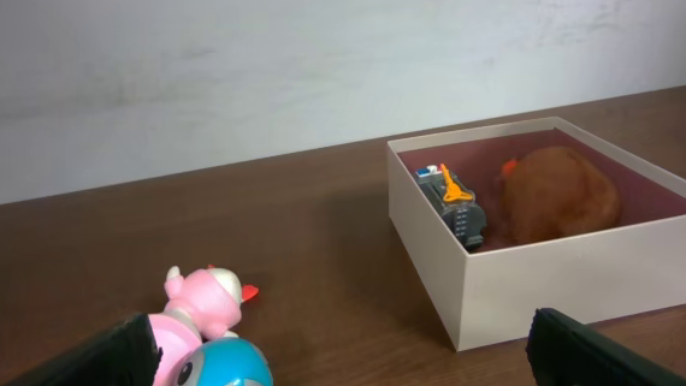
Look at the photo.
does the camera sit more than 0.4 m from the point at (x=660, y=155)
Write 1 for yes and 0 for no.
1
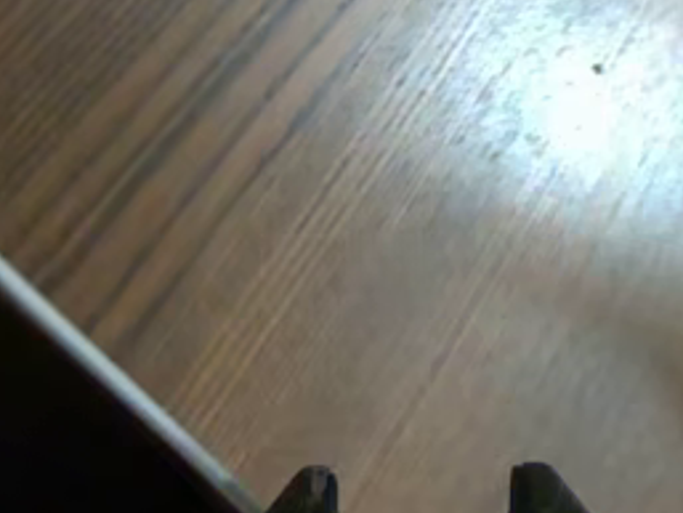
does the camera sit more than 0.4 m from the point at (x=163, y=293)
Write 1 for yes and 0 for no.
0
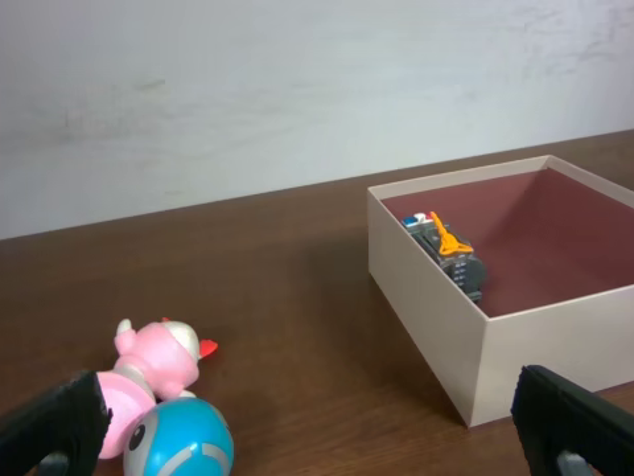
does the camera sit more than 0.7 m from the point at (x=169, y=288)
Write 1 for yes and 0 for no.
0
